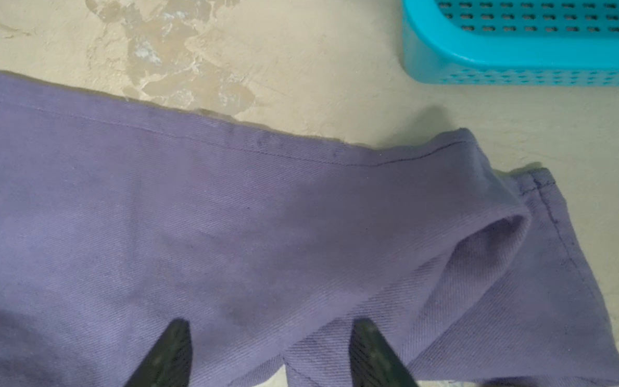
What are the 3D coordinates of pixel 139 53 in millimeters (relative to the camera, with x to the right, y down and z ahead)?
(-131, -100, 246)

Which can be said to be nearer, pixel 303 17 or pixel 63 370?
pixel 63 370

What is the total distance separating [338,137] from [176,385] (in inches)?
7.56

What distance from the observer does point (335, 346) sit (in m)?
0.213

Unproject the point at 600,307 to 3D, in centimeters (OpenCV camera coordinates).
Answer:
(17.6, 6.2, 24.8)

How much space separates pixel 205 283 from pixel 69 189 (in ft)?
0.378

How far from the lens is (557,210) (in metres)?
0.256

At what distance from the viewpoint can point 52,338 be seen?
21.7cm

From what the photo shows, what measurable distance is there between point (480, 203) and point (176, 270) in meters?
0.186

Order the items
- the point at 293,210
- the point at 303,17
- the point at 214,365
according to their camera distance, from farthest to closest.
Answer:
1. the point at 303,17
2. the point at 293,210
3. the point at 214,365

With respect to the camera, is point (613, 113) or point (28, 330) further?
point (613, 113)

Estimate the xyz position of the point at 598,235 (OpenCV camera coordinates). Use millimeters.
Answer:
(188, 23, 260)

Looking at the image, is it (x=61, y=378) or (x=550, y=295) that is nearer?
(x=61, y=378)

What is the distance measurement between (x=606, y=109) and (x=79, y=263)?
0.379 meters

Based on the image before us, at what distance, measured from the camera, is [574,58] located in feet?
0.511

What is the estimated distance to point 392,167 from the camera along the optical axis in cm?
24.2

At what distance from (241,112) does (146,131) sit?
71mm

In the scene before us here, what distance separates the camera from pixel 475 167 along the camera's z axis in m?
0.221

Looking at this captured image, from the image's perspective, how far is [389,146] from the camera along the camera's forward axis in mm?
254

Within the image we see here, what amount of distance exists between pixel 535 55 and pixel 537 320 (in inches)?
6.15

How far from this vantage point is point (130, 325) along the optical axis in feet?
0.724

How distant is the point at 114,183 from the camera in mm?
234

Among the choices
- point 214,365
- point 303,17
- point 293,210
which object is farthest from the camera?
point 303,17
